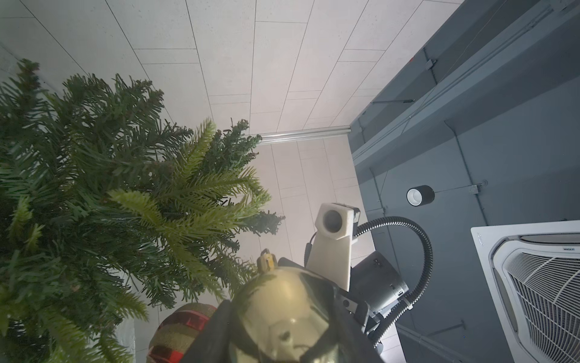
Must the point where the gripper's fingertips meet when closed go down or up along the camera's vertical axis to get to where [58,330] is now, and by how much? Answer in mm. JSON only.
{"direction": "down", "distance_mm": 29}

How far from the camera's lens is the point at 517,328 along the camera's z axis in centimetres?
140.8

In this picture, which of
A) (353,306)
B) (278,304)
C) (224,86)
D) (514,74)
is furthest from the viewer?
(514,74)

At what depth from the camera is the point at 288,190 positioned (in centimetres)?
89.6

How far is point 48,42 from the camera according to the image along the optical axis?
374mm

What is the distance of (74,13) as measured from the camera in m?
0.347

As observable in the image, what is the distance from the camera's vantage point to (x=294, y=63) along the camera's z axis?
0.572m

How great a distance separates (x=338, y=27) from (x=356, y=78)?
21.8 cm

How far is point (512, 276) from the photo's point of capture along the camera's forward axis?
4.730 feet

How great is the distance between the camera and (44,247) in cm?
14.9

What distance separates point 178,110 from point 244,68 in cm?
25.3

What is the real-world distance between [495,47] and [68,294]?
2.852m

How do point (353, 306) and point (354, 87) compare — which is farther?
point (354, 87)

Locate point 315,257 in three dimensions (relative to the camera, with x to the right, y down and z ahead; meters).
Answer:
(0.039, 0.075, 0.241)

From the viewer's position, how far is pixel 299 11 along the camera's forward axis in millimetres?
442

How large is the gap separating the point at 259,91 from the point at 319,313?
669mm

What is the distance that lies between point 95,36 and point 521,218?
323.9 centimetres

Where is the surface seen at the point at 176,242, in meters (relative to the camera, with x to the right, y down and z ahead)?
(-0.080, 0.037, 0.152)

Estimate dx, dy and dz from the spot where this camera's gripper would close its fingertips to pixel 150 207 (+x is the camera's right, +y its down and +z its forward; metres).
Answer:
(-0.079, -0.041, 0.026)

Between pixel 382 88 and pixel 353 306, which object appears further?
pixel 382 88

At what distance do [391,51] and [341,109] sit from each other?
265 millimetres

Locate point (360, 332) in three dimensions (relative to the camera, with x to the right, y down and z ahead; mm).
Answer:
(27, 46, 70)

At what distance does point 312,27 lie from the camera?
48.1 cm

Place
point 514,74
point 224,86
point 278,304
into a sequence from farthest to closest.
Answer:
point 514,74
point 224,86
point 278,304

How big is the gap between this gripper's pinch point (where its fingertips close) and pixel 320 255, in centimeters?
15.4

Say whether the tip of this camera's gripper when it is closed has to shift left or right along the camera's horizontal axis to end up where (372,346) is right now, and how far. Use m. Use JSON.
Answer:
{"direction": "right", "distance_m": 0.029}

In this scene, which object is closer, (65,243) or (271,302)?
(271,302)
